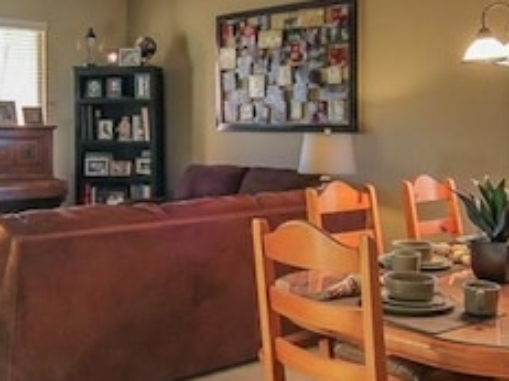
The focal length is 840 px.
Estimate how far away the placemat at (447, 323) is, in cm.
204.3
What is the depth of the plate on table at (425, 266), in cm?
269.6
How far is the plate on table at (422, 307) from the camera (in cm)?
214.8
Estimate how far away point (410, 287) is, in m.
2.193
